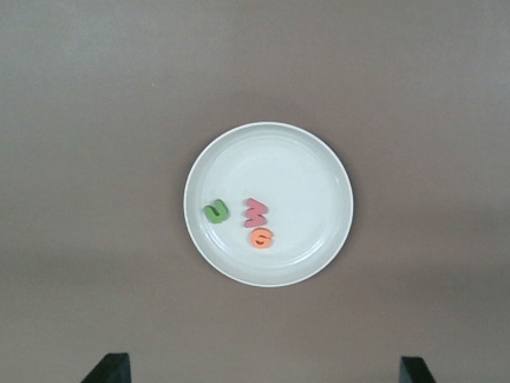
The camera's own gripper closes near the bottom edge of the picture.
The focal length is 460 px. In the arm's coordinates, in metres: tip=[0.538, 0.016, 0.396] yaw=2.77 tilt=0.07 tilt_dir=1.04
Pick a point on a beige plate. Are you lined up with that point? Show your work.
Beige plate: pixel (285, 169)
Going straight down, the gripper lands at: (290, 188)
Gap right in the picture ≈ -0.006 m
Gap up in the picture ≈ 0.023 m
Picture right, in the arm's axes = (cos(yaw), sin(yaw)) = (cos(2.77), sin(2.77)) = (-0.932, 0.363)
Picture up, in the arm's axes = (-sin(yaw), cos(yaw)) = (-0.363, -0.932)
Move = gap right × picture right + gap up × picture up = -0.006 × (-0.932, 0.363) + 0.023 × (-0.363, -0.932) = (-0.003, -0.024) m
New position = tip + move = (0.538, 0.016) + (-0.003, -0.024) = (0.535, -0.008) m
Distance to move = √((-0.003)² + (-0.024)²) = 0.024 m
Lined up (within 0.02 m)? 0.024 ≥ 0.02, so no
